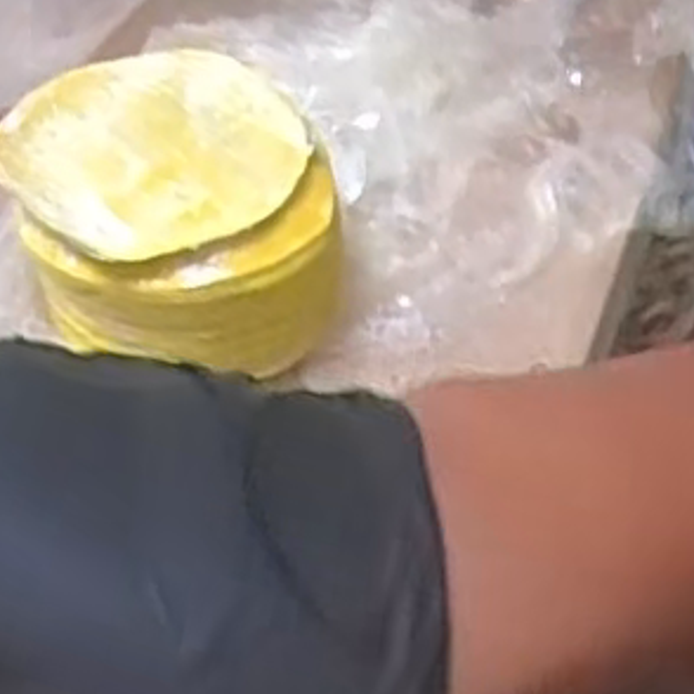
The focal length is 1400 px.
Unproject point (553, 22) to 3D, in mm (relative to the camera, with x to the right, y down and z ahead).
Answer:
(63, -100, 437)

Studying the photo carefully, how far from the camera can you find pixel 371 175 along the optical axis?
0.387 meters

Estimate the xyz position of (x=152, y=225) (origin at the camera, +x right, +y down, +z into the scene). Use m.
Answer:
(-0.044, -0.028, 0.314)

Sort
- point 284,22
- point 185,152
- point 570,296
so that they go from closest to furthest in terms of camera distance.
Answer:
point 185,152 → point 570,296 → point 284,22

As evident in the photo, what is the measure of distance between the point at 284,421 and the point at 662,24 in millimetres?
292

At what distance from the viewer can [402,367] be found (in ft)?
1.190

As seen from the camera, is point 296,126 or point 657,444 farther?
point 296,126

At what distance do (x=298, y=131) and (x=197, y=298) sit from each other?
5.2 cm

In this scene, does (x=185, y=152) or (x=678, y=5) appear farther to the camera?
(x=678, y=5)

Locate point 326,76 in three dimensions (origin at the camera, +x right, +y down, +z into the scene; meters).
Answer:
(-0.006, -0.078, 0.403)

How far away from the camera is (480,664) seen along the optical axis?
0.193 metres

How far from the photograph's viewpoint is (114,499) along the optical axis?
0.183 meters

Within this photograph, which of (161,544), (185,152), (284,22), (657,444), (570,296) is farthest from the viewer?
(284,22)

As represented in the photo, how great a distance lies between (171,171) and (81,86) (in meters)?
0.040

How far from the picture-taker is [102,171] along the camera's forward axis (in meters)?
0.321

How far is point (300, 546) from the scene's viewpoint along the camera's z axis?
0.606ft

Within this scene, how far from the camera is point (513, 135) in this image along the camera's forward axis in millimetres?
412

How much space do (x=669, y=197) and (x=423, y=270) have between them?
83 millimetres

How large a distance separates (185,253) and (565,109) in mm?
159

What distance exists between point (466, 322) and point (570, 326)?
2.9cm

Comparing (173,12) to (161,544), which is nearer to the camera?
(161,544)

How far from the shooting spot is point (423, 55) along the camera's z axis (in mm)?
420

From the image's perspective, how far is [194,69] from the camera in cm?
34.8
